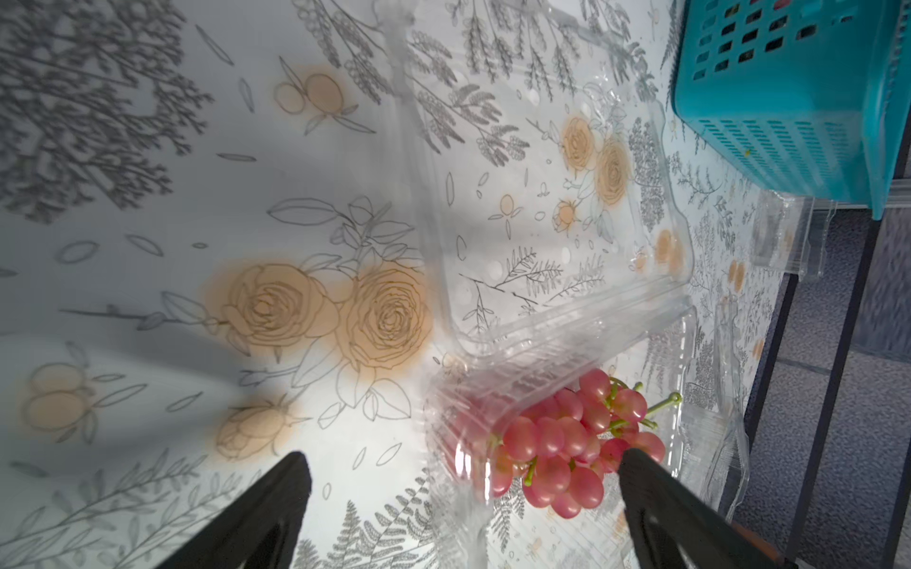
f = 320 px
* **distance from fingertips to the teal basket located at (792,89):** 0.258 meters
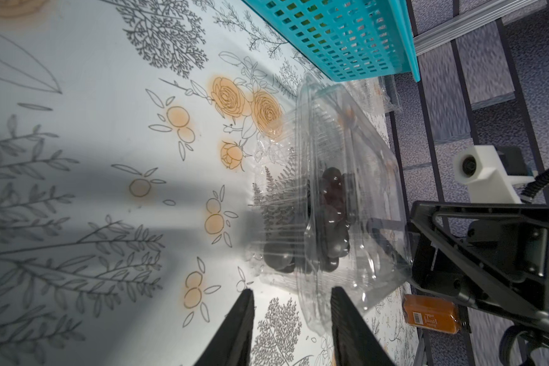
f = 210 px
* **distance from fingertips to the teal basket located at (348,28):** 0.213 meters
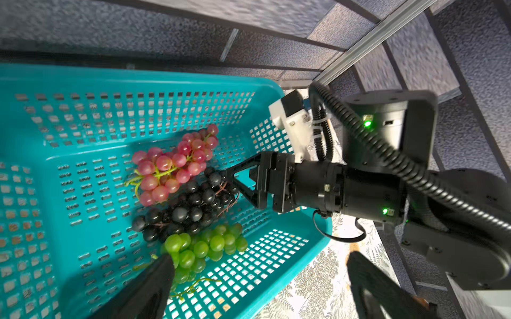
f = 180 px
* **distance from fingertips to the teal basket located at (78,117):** 0.227 meters
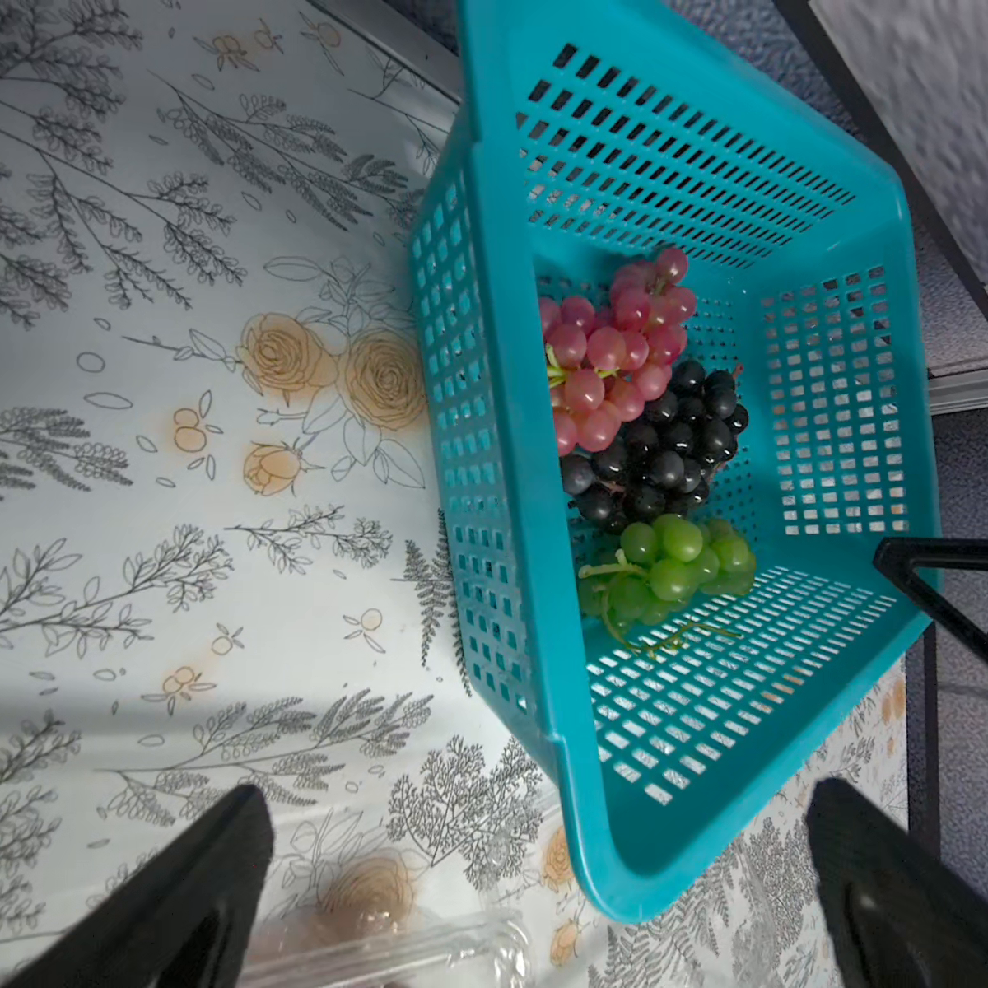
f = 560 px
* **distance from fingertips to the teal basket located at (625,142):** 0.229 meters
